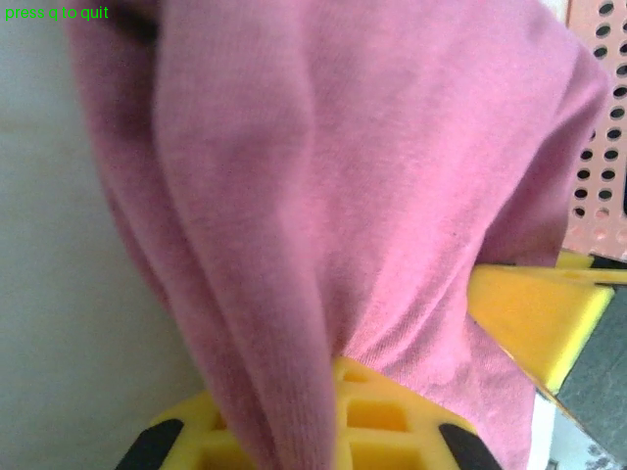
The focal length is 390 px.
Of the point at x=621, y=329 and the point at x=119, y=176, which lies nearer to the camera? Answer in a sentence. Of the point at x=621, y=329 and the point at x=119, y=176, the camera is closer to the point at x=119, y=176.
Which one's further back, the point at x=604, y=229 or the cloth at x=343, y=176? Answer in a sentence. Of the point at x=604, y=229 and the cloth at x=343, y=176, the more remote from the camera is the point at x=604, y=229.
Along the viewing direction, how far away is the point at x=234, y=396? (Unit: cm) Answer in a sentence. In this image, the depth of the point at x=234, y=396 is roughly 6.5 cm.
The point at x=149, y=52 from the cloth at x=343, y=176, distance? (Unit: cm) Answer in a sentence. The distance from the point at x=149, y=52 to the cloth at x=343, y=176 is 4.7 cm.
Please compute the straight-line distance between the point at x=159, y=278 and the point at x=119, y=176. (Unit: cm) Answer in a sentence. Measured point to point, the point at x=159, y=278 and the point at x=119, y=176 are 2.1 cm apart.
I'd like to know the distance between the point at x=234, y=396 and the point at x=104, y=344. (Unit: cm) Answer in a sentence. The distance separating the point at x=234, y=396 and the point at x=104, y=344 is roughly 2.7 cm.
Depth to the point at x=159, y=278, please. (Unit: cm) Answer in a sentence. Relative to the camera, the point at x=159, y=278 sits at a depth of 7.5 cm.
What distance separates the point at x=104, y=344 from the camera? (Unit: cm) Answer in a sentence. The z-distance from the camera to the point at x=104, y=344 is 7.1 cm.
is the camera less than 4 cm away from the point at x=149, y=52 no
